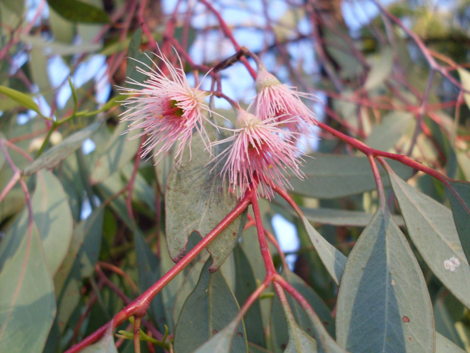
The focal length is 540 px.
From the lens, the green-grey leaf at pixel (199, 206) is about 13.7 centimeters away.
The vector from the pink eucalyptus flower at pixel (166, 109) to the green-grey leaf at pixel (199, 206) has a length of 2.9 centimeters.
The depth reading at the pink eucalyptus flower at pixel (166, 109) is 14.7 centimeters.
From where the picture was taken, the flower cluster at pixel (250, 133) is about 13.7 centimeters away.
